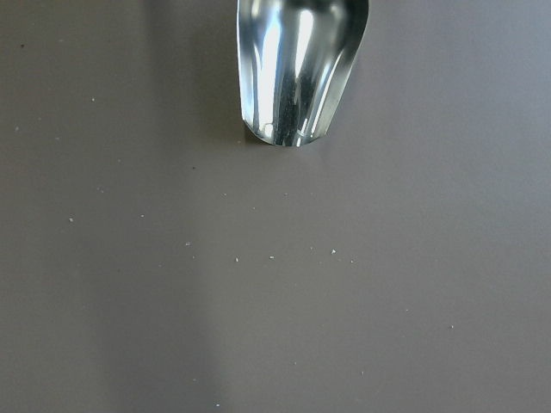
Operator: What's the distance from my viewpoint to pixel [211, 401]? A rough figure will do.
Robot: approximately 33 centimeters
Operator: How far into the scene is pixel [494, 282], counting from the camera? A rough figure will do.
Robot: approximately 34 centimeters
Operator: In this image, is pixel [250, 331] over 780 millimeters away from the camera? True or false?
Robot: false
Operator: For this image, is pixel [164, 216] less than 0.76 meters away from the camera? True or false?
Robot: true
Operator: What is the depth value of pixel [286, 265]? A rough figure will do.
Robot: approximately 33 centimeters
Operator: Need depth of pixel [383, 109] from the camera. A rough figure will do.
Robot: approximately 33 centimeters
